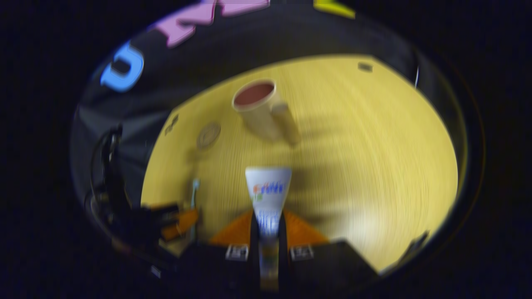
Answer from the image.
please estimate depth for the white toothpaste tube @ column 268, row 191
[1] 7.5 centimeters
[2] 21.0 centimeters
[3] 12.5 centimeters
3

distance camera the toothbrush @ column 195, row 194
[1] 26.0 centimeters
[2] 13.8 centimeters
1

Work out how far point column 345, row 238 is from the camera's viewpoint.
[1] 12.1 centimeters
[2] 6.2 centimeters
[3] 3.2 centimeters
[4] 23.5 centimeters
1

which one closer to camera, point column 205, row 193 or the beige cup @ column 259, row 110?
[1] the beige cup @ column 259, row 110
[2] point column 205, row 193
1

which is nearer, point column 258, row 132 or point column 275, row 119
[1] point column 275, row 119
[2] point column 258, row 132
1

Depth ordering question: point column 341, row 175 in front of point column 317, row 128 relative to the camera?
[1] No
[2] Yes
2

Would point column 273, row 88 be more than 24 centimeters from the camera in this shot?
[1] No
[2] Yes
1

